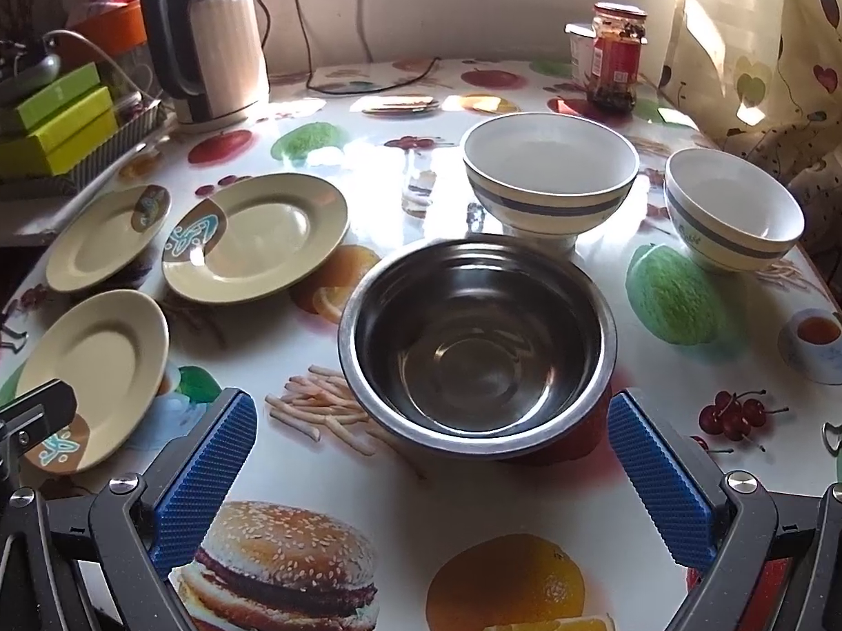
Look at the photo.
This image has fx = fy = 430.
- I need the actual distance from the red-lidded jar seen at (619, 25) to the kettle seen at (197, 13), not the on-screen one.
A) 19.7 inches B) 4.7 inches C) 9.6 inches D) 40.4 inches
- A
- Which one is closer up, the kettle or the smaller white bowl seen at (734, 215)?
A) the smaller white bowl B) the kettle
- A
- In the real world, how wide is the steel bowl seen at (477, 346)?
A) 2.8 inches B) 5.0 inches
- B
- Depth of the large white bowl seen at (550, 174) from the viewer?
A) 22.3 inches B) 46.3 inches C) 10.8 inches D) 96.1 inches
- C
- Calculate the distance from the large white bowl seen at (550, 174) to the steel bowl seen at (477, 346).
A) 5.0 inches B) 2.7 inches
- A
